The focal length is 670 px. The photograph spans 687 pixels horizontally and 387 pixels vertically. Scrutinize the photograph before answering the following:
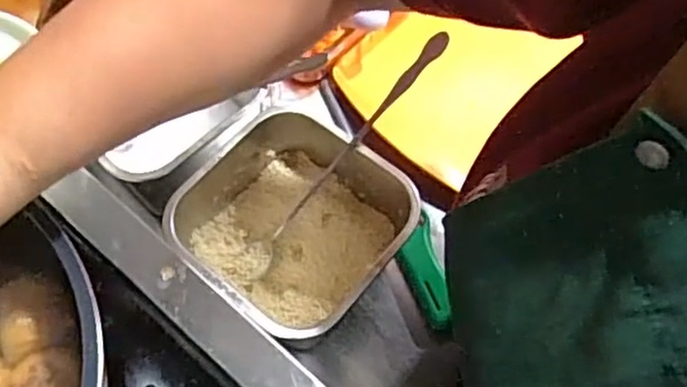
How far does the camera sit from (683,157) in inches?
9.71

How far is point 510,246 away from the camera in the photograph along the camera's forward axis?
304 millimetres

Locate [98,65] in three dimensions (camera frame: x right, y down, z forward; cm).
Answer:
(-10.6, -5.6, 29.2)

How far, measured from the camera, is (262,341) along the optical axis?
42.8 centimetres

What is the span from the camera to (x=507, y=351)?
0.995 feet

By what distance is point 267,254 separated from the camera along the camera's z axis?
0.542 m

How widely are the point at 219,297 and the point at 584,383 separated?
24.7 centimetres

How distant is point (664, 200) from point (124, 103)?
0.228 m

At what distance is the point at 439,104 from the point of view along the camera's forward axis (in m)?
0.630

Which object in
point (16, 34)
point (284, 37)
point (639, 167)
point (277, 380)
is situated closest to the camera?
point (639, 167)

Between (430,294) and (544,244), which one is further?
(430,294)

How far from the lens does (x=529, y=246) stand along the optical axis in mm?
297

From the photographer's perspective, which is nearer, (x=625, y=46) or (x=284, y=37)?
(x=625, y=46)

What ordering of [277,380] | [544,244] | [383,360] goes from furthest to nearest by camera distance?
[383,360], [277,380], [544,244]

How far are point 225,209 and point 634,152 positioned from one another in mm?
364

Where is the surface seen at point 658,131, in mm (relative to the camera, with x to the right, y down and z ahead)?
(117, -23, 249)

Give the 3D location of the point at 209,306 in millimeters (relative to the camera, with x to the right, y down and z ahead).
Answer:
(-87, 74, 439)

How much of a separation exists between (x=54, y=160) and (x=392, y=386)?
1.141 feet

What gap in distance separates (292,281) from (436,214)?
14.0 centimetres

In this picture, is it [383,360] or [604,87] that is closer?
[604,87]

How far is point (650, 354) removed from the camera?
0.257 metres

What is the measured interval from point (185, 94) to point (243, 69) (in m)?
0.031

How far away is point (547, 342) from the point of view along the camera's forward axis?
0.949ft
